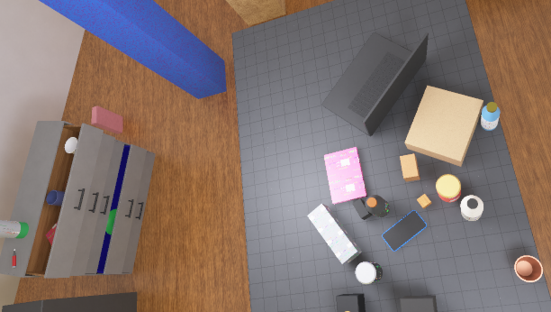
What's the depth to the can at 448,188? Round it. 1.3 m
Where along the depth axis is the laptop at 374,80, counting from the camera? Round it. 1.5 m
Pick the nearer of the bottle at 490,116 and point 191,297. the bottle at 490,116
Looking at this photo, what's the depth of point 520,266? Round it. 1.2 m
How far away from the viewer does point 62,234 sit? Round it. 2.1 m
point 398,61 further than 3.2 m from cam no
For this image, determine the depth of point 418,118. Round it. 1.4 m
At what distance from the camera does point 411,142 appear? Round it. 1.4 m
